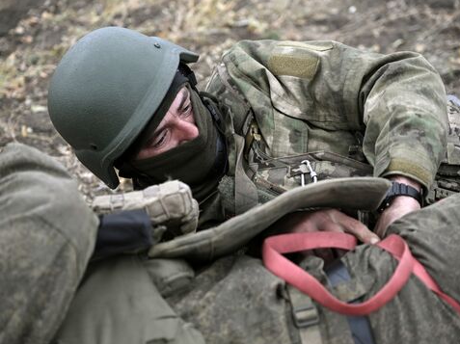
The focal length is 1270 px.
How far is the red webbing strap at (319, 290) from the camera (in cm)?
165.9
